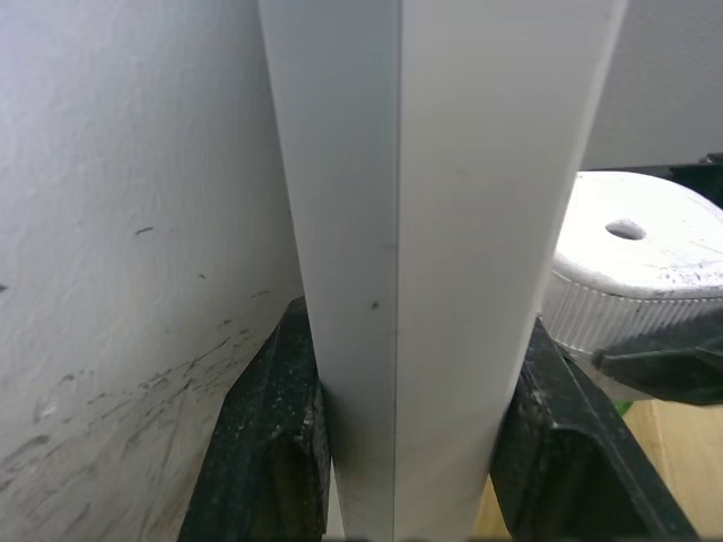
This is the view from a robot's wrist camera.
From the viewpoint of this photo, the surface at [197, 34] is 0.067m away.
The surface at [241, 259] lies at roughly 0.089m from the camera.
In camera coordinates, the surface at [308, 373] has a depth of 0.066m.
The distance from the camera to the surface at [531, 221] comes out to 0.051m.
